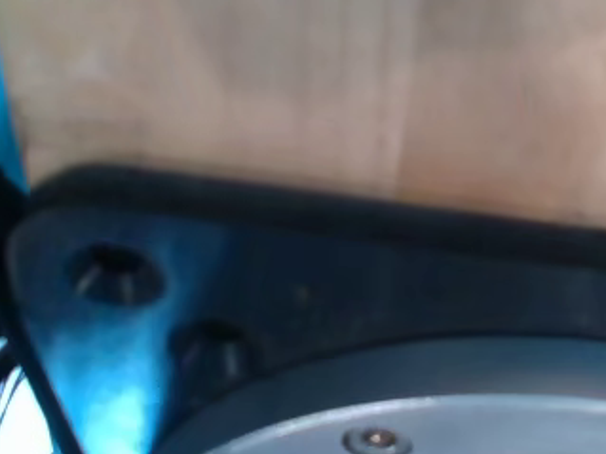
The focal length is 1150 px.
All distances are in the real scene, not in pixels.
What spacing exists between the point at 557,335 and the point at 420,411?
18 mm

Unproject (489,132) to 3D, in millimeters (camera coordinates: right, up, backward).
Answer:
(20, 10, -124)

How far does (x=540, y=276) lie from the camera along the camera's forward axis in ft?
0.432

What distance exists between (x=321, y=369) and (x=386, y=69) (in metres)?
0.040

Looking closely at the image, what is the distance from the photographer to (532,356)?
13.1 cm

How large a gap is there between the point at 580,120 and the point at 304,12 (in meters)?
0.031

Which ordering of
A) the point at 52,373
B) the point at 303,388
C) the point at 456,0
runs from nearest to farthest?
the point at 456,0, the point at 303,388, the point at 52,373

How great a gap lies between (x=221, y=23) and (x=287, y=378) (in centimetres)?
4.6

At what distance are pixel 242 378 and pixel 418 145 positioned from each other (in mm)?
40

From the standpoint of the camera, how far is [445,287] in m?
0.135

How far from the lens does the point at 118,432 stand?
0.169 meters

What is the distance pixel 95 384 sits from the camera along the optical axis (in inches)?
6.36

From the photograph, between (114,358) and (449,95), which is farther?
(114,358)

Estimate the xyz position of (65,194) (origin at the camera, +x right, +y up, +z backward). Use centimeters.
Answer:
(-2.7, 0.4, -13.5)

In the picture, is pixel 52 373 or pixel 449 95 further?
pixel 52 373

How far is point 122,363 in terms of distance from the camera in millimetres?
157

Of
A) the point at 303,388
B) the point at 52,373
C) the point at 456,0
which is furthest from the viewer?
the point at 52,373

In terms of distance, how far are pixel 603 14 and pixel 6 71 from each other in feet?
0.206

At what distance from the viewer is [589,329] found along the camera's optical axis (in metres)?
0.134

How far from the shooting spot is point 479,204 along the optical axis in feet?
0.435

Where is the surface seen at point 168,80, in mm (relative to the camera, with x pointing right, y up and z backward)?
(-14, 16, -124)

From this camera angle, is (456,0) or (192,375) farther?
(192,375)

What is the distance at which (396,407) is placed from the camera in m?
0.135
